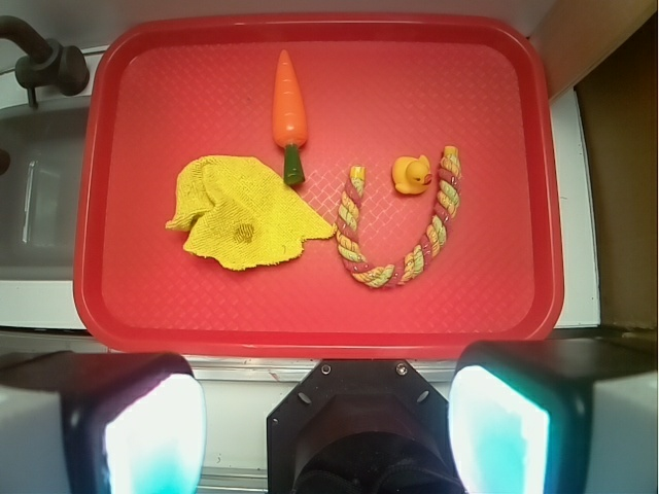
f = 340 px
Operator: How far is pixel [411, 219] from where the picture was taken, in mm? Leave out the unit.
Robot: 306
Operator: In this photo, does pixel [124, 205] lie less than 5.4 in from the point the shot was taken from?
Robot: No
